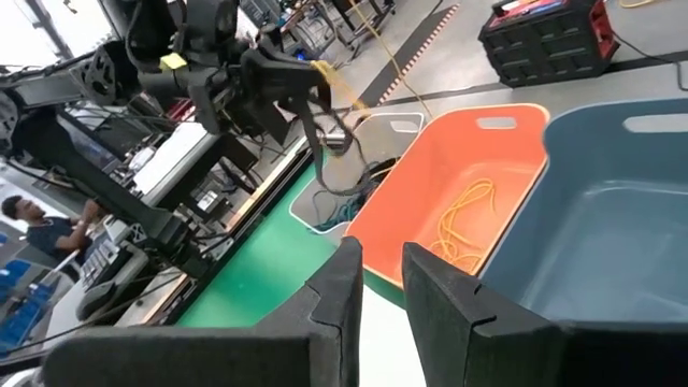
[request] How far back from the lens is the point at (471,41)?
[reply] 108.8 inches.
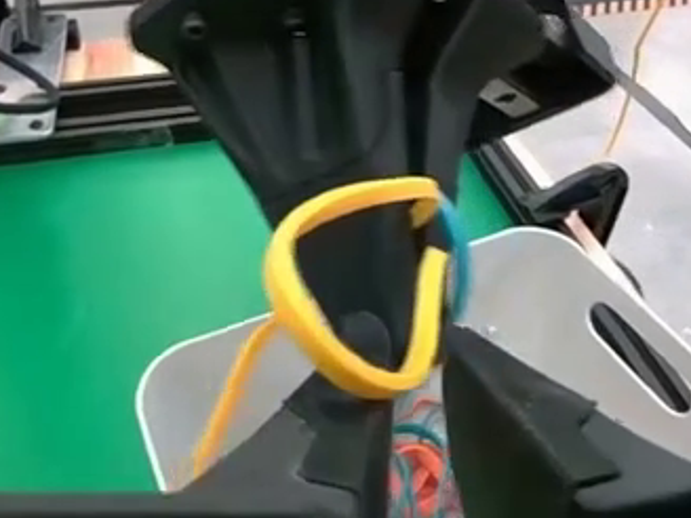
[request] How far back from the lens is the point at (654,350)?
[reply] 11.1 inches.
